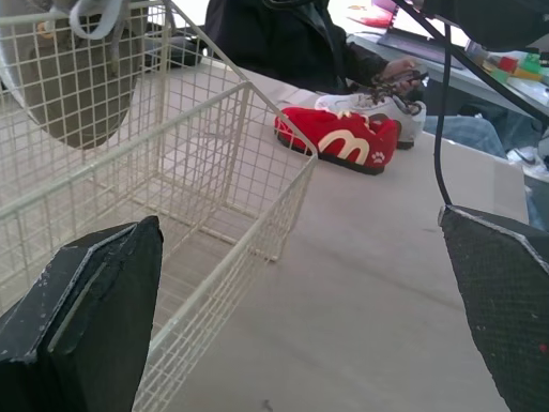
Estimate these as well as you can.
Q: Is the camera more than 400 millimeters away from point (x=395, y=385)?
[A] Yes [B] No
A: B
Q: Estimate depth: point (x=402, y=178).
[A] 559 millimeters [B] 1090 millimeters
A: A
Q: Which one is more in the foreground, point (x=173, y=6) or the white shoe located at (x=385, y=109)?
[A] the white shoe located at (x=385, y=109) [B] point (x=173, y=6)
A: B
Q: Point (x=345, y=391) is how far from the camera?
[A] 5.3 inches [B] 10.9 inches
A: B
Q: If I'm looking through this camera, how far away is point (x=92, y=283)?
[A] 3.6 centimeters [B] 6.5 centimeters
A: B
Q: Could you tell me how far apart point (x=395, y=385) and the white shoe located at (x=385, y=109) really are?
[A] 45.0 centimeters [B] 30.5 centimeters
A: A
